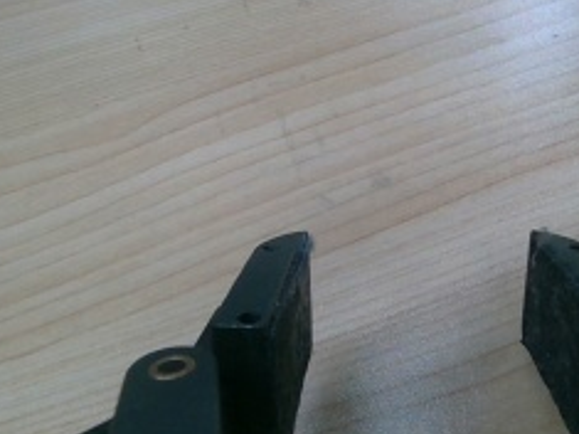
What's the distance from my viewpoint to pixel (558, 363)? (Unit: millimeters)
81 mm

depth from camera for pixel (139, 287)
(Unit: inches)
5.9 in

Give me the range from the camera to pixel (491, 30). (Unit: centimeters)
17.8 cm

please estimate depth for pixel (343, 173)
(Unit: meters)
0.156 m

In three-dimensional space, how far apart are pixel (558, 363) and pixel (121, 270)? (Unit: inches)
4.5 in

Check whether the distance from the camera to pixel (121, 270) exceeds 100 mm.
Yep

